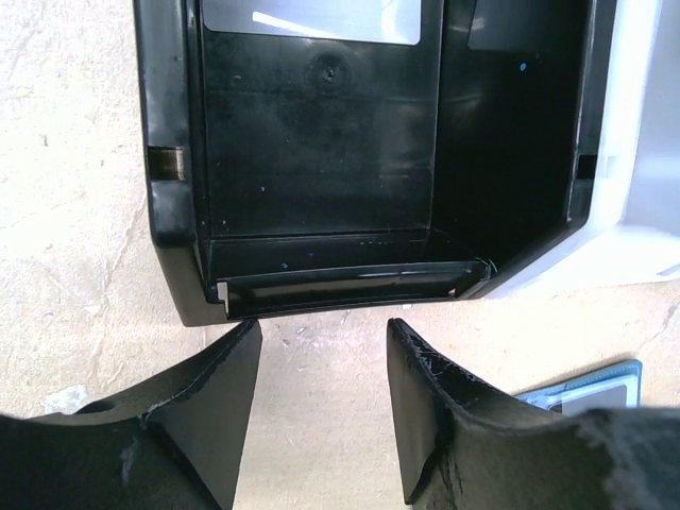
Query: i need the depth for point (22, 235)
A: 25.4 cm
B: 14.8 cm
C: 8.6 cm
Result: B
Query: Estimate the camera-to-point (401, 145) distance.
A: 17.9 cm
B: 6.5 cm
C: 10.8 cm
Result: A
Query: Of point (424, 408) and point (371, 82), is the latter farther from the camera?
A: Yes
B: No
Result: A
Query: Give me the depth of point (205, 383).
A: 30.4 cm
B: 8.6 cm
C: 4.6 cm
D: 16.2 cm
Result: B
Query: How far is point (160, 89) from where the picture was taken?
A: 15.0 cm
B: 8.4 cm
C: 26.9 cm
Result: B
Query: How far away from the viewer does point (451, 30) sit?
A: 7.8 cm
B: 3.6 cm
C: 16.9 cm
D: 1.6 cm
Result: C
